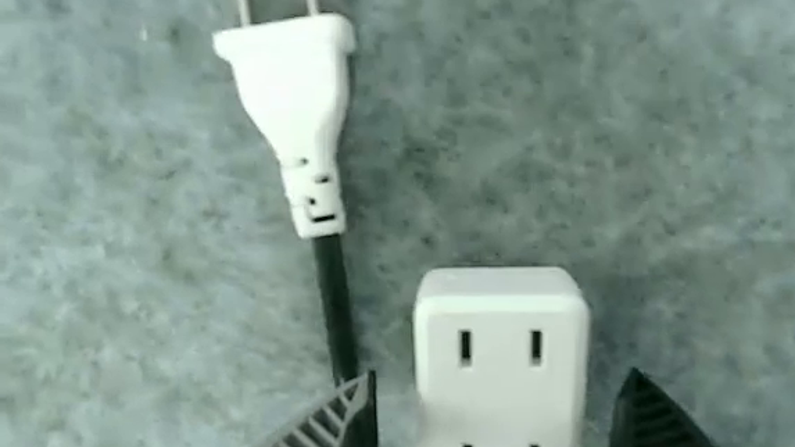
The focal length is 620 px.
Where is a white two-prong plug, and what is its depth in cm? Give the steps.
Location: (287, 63)
Edges: (281, 21), (315, 236)
Apparent size = sqrt((315 - 281)^2 + (236 - 21)^2) = 218 px
True size: about 3.9 cm
Depth = focal length * true size / apparent size = 620 * 3.9 / 218 = 11.1 cm
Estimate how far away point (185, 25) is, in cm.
12.5
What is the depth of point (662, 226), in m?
0.12
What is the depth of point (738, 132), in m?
0.12
